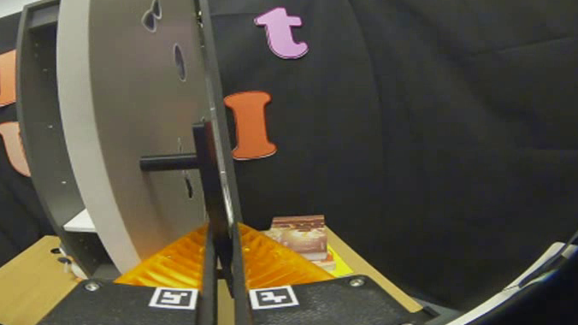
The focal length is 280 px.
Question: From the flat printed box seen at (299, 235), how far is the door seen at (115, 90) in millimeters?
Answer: 726 millimetres

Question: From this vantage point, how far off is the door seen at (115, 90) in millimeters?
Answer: 88 millimetres

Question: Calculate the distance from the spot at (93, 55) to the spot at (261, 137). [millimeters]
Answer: 894 millimetres

